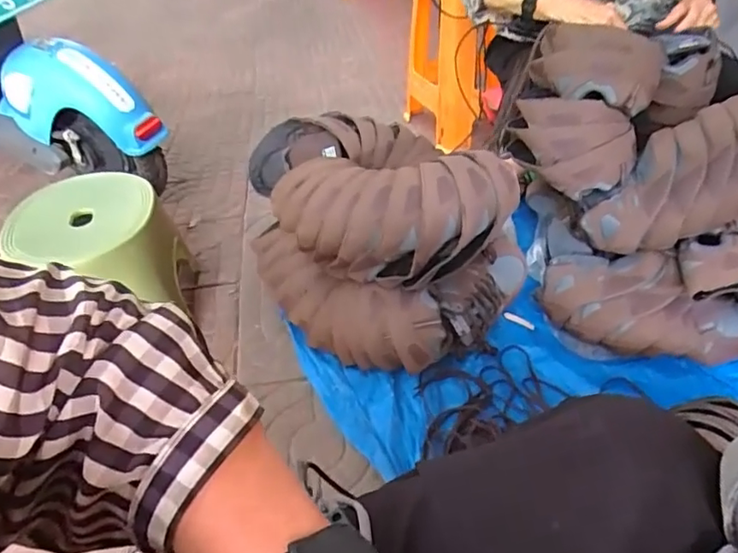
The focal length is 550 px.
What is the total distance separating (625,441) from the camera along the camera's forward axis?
33.4cm

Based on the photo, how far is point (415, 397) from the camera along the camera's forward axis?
87.6cm

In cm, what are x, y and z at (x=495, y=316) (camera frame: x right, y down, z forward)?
(21.2, 6.5, 92.4)

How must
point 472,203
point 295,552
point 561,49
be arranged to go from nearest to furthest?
point 295,552
point 472,203
point 561,49

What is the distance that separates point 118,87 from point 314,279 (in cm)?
55.5

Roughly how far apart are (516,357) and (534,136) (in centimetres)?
36.7

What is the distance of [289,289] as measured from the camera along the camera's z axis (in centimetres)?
94.7

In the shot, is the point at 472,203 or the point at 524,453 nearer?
the point at 524,453

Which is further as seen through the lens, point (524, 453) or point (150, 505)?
point (524, 453)

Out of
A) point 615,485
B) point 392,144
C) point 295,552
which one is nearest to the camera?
point 295,552

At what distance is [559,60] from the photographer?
82.0 centimetres

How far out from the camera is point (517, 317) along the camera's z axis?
3.218 ft

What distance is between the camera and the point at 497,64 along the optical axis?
1112mm

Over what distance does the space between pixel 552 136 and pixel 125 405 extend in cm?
72.8

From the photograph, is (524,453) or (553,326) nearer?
(524,453)

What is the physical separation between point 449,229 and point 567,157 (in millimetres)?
241

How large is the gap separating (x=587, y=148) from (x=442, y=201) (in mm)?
245

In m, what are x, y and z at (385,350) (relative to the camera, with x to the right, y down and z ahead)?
(0.025, 0.109, 0.831)

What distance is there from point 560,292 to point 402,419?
32.0 centimetres

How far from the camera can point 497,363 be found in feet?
3.032

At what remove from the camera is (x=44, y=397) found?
0.235 m

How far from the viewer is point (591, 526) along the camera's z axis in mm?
307

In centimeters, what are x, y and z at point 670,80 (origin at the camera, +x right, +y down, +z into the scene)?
(46.4, -30.1, 81.2)
